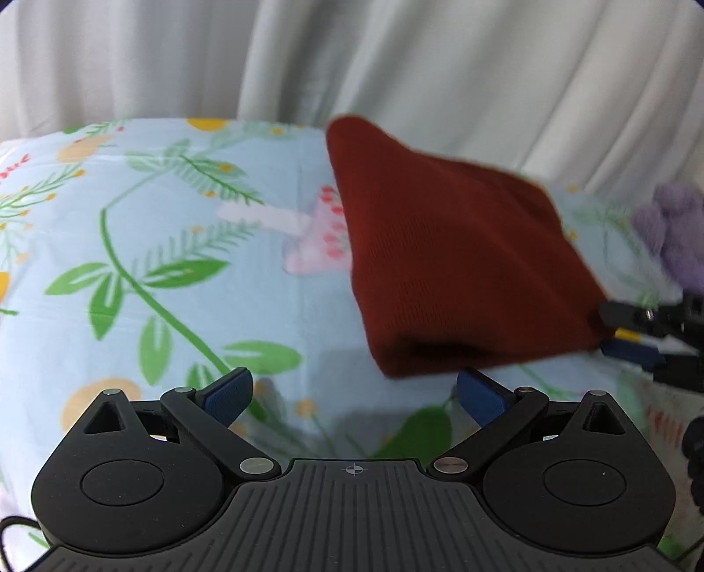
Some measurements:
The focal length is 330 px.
Question: Quick one: depth of the spot at pixel column 240, row 137?
A: 32.4 cm
B: 54.0 cm
Answer: A

Question: distance camera the spot at pixel column 238, row 180
A: 28.0 cm
B: 50.5 cm
C: 91.3 cm
Answer: A

Question: In three-dimensional space, how far apart are the spot at pixel column 530, row 545 and the spot at pixel column 240, row 137?
A: 171.1 cm
B: 18.8 cm
C: 39.2 cm
D: 81.9 cm
Answer: C

Question: Quick one: depth of the spot at pixel column 104, row 192?
A: 89.5 cm
B: 45.8 cm
C: 23.4 cm
Answer: C

Question: What's the 3D distance the spot at pixel column 320, row 25 to the spot at pixel column 249, row 419?
A: 43.1 cm
B: 24.5 cm
C: 75.9 cm
Answer: A

Question: When you look at this picture and think about how far things are from the camera, which would you say is nearer, the spot at pixel column 320, row 25 or the spot at pixel column 530, row 545?
A: the spot at pixel column 530, row 545
B: the spot at pixel column 320, row 25
Answer: A

Question: Of the spot at pixel column 249, row 419 and the spot at pixel column 631, row 298, which sits deeper in the scene?
A: the spot at pixel column 249, row 419
B: the spot at pixel column 631, row 298
Answer: B

